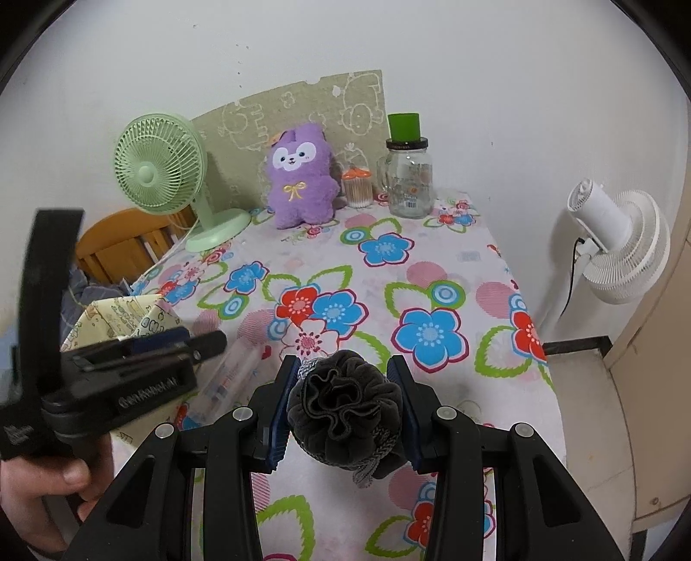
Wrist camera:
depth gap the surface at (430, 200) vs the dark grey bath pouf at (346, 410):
35.8cm
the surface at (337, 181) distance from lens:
51.7cm
